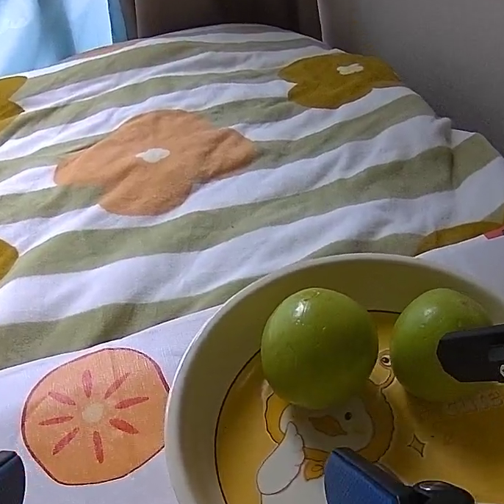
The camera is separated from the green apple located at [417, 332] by 23.4 centimeters.
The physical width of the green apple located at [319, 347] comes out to 5.3 centimeters.
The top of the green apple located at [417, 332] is 5.1 centimeters above the work surface.
